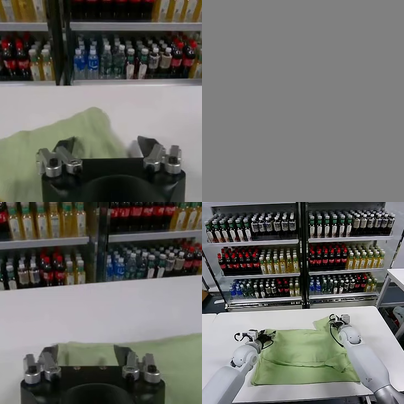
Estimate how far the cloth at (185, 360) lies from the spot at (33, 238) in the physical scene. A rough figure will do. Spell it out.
Thirty-eight inches.

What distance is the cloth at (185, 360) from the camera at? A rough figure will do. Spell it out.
Ten inches.

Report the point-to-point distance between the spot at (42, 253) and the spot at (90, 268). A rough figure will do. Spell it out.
Thirteen inches.

